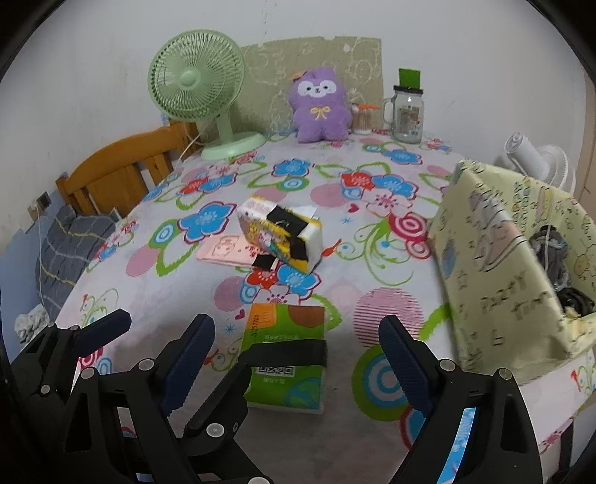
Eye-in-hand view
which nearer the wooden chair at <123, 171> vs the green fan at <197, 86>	The green fan.
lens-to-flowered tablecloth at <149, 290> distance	21.2 cm.
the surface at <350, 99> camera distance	51.1 cm.
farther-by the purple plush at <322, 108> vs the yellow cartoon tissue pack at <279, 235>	25.4 cm.
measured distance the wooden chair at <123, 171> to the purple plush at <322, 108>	75.7 cm.
